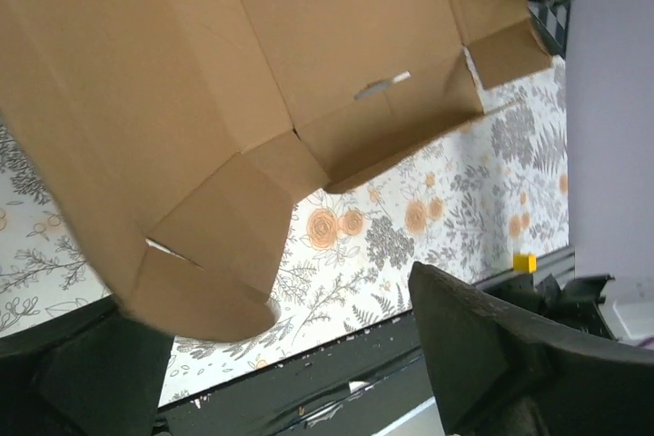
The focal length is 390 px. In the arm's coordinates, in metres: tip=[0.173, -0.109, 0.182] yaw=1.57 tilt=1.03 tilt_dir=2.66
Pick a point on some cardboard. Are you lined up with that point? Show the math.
Cardboard: at (192, 109)
Where the gripper would land if lowered vertically: (157, 246)
Error right in the image ≈ 0.011 m
Error up in the image ≈ 0.095 m
Image right, in the arm's axes = (cos(yaw), sin(yaw)) = (cos(1.57), sin(1.57)) = (0.001, 1.000)
Image up, in the arm's axes = (-sin(yaw), cos(yaw)) = (-1.000, 0.001)
Move = error right × image right + error up × image up = 0.011 × (0.001, 1.000) + 0.095 × (-1.000, 0.001) = (-0.095, 0.011) m
New position = tip + move = (0.173, -0.109) + (-0.095, 0.011) = (0.078, -0.098) m
Length of the move = √((-0.095)² + 0.011²) = 0.096 m
Lined up (within 0.02 m)? 0.096 ≥ 0.02, so no
